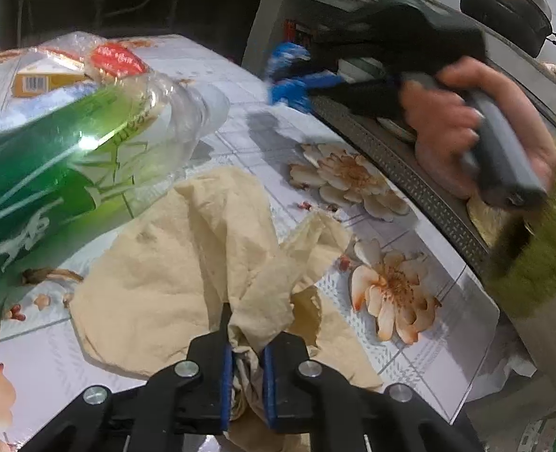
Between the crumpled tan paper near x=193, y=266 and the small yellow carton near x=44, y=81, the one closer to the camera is the crumpled tan paper.
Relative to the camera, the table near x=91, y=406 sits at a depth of 5.1 centimeters.
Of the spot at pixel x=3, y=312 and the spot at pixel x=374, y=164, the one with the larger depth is the spot at pixel x=374, y=164.
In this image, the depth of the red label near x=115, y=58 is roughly 19.9 centimeters.
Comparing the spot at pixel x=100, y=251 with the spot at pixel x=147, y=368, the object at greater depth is the spot at pixel x=100, y=251.
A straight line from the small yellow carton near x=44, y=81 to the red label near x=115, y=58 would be 9.6 centimeters long.
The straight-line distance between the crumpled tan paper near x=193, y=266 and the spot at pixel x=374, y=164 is 65.7 centimeters.
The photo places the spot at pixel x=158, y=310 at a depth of 11.8 centimeters.
